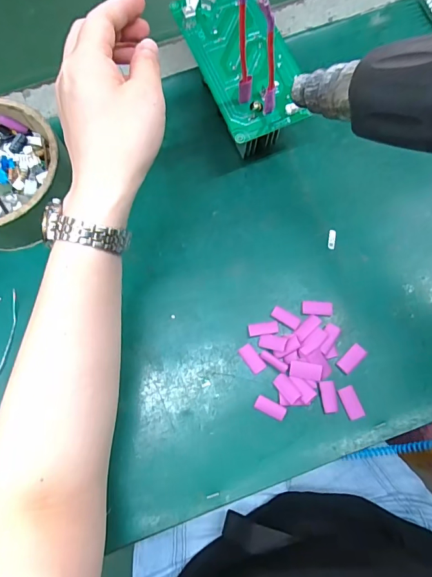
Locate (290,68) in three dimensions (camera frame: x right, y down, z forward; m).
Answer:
(0.065, -0.192, 0.346)

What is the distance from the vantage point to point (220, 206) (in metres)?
0.371

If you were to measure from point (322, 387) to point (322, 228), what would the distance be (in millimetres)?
142

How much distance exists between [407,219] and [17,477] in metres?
0.364

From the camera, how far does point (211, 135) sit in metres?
0.388

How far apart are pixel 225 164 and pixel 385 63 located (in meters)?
0.176

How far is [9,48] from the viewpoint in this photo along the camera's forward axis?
454 mm

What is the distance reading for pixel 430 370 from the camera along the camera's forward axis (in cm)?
32.8

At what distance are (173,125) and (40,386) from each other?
27.4cm

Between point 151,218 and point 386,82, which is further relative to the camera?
point 151,218

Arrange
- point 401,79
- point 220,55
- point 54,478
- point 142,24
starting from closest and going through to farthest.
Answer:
point 401,79, point 54,478, point 142,24, point 220,55

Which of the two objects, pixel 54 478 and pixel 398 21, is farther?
pixel 398 21

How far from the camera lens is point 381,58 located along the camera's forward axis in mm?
232

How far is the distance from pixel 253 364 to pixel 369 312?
0.363ft

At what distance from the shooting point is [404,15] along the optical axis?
0.419 meters

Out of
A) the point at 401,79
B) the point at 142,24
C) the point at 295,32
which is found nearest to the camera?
the point at 401,79

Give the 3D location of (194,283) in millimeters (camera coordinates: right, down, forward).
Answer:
(-19, -4, 354)

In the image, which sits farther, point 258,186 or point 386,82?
point 258,186

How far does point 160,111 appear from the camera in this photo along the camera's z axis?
0.250 m

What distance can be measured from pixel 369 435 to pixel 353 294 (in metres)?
0.115

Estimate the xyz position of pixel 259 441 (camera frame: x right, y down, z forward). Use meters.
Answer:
(0.035, 0.123, 0.317)

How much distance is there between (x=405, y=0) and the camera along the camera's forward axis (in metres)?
0.420

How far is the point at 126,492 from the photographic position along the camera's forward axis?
0.311m
